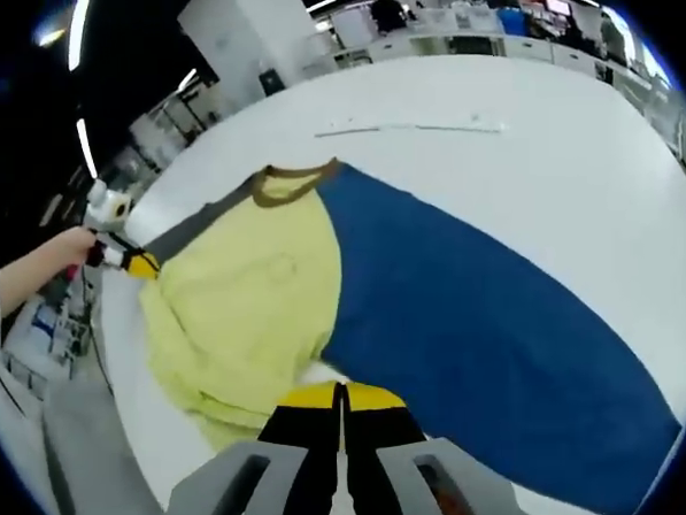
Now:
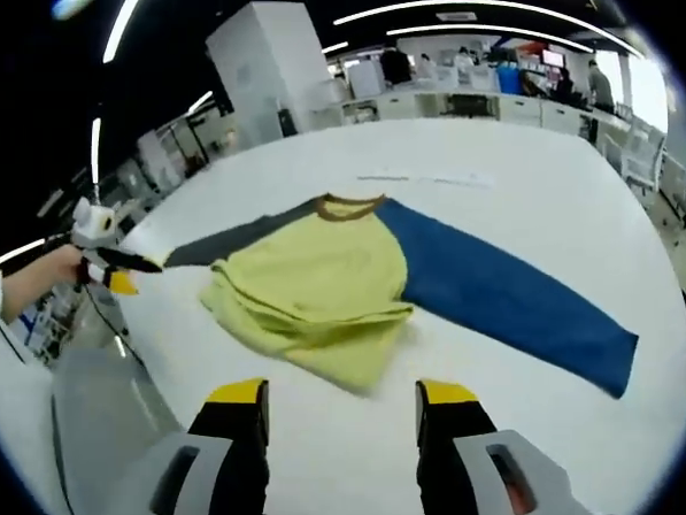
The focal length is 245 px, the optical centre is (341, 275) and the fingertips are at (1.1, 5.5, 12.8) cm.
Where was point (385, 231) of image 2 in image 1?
[324, 219]
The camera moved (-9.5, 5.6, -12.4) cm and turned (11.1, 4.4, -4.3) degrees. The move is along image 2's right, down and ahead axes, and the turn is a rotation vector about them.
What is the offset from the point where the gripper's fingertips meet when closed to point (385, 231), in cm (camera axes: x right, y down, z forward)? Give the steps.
Same point in image 1: (324, 219)
Lens distortion: small
Without the rotation = (324, 219) rotated by (-11.1, -4.4, 4.3) degrees = (308, 265)
Parallax in x = 308 - 385 = -77 px
Pixels from centre = 308 - 341 = -33 px
Depth = (focal length · move right - pixels from centre · move ahead) / parallax = (245 · (-9.5) - (-33) · (-12.4)) / (-77) = (-2327.5 - 409.2) / (-77) = -2736.7 / (-77) = 35.5 cm
Right of the camera ≈ 6.6 cm
Down from the camera ≈ -6.6 cm
From the fingertips = (right, down, depth) - fingertips = (6.6, -6.6, 35.5) - (1.1, 5.5, 12.8) = (5.5, -12.1, 22.7) cm
If I closed now, would that point be between the fingertips? no
